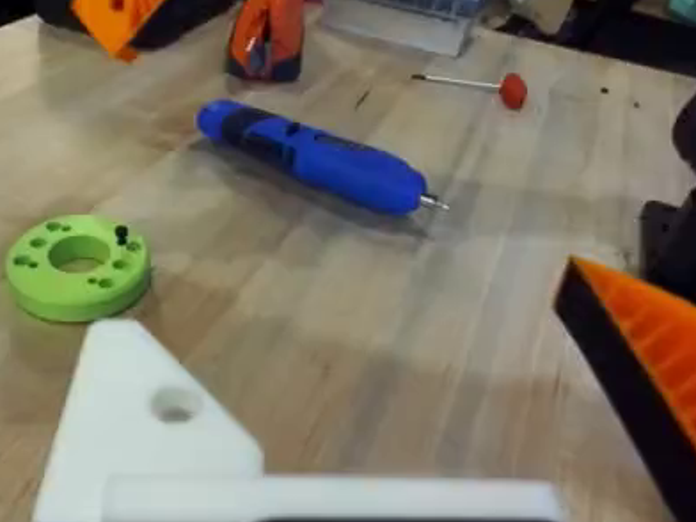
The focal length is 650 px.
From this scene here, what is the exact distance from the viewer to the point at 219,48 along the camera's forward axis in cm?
74.4

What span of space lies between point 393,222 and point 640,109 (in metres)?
0.421

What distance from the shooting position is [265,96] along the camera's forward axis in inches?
25.94

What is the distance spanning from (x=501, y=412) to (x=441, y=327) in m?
0.069

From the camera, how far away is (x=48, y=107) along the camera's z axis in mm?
570

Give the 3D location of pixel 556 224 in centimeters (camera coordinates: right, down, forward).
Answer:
(16.8, -3.0, 55.6)

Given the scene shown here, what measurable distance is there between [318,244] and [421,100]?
30.5 cm

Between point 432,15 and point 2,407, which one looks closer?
point 2,407

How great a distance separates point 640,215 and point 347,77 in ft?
1.094

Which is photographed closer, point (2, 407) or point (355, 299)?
point (2, 407)

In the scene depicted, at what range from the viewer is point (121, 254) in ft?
1.299

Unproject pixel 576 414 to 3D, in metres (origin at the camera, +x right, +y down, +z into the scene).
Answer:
(0.129, 0.088, 0.393)

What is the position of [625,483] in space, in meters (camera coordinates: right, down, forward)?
(0.142, 0.116, 0.361)

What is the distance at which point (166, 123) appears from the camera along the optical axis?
1.909ft

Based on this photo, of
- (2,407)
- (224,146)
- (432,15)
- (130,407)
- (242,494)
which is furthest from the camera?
(432,15)

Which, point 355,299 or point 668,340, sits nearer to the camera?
point 668,340

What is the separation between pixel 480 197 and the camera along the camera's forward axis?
57.0cm

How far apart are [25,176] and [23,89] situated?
0.534 ft

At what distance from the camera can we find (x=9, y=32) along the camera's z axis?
0.692m

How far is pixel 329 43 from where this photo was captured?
2.649 feet

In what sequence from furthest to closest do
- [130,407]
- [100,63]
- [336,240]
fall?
[100,63] → [336,240] → [130,407]

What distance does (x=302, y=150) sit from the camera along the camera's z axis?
0.512m

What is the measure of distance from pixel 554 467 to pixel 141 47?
12.17 inches
